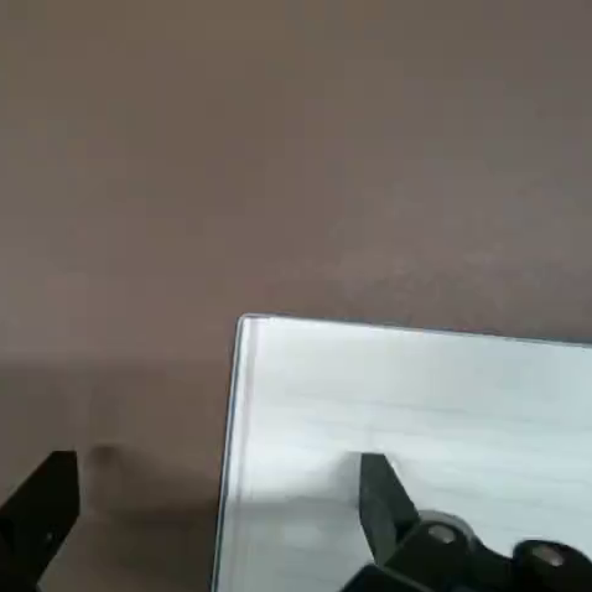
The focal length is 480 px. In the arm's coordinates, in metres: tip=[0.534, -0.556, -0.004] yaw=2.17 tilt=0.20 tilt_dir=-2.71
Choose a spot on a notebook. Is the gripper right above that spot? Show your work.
Notebook: pixel (508, 434)
Spot straight below the gripper: (221, 459)
Gap right in the picture: about 0.087 m
Gap up in the picture: about 0.009 m
Picture right, in the arm's axes = (cos(yaw), sin(yaw)) = (cos(2.17), sin(2.17)) = (-0.564, 0.826)
Picture up, in the arm's axes = (-sin(yaw), cos(yaw)) = (-0.826, -0.564)
Move = gap right * picture right + gap up * picture up = 0.087 * (-0.564, 0.826) + 0.009 * (-0.826, -0.564) = (-0.057, 0.067) m
Goal = tip + move = (0.534, -0.556) + (-0.057, 0.067) = (0.477, -0.489) m
Distance to move = sqrt((-0.057)^2 + 0.067^2) = 0.088 m
Lined up (within 0.02 m)? 0.088 >= 0.02, so no
